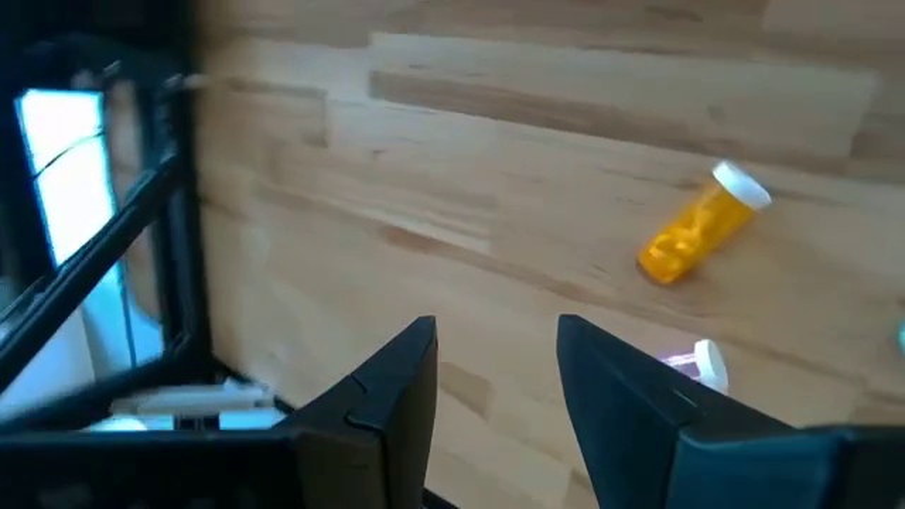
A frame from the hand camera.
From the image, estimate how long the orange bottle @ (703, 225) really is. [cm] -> 7
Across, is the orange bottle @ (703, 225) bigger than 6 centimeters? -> No.
